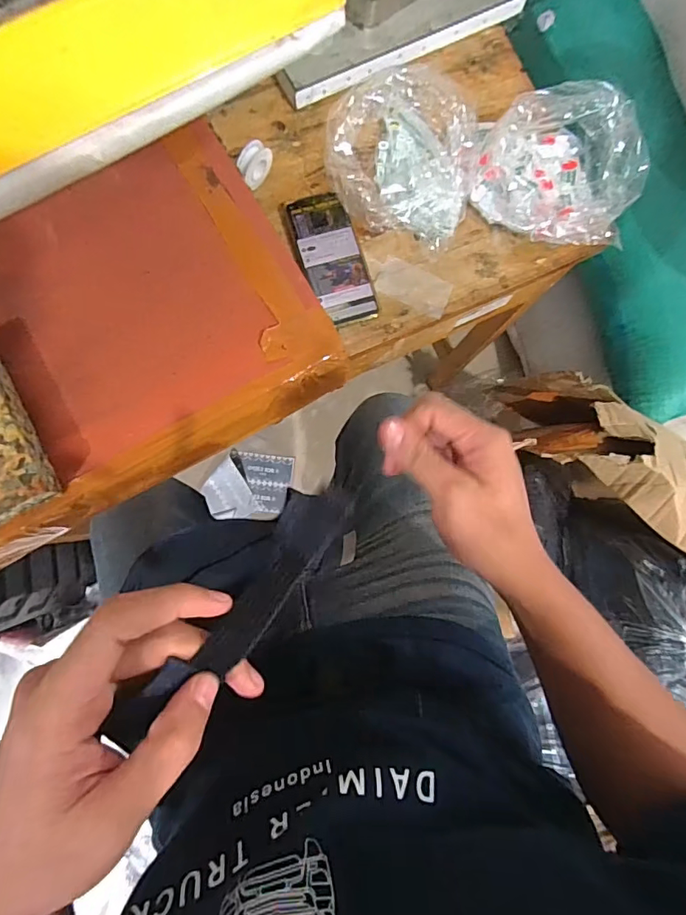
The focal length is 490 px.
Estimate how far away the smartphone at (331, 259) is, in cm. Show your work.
Opposite edges: (310, 197), (352, 322)
Actual size across the line of sight ≈ 16.0 cm
Size in pixels = √((352 − 310)² + (322 − 197)²) = 132 px
Distance = focal length × actual size / size in pixels = 490 × 16.0 / 132 = 59.4 cm
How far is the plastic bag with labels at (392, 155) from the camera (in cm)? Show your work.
Opposite edges: (424, 65), (426, 242)
Actual size across the line of sight ≈ 21.4 cm
Size in pixels = √((426 − 424)² + (242 − 65)²) = 177 px
Distance = focal length × actual size / size in pixels = 490 × 21.4 / 177 = 59.2 cm
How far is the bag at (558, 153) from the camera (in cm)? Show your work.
Opposite edges: (475, 162), (650, 162)
Actual size across the line of sight ≈ 21.3 cm
Size in pixels = 650 − 475 = 175 px
Distance = focal length × actual size / size in pixels = 490 × 21.3 / 175 = 59.6 cm
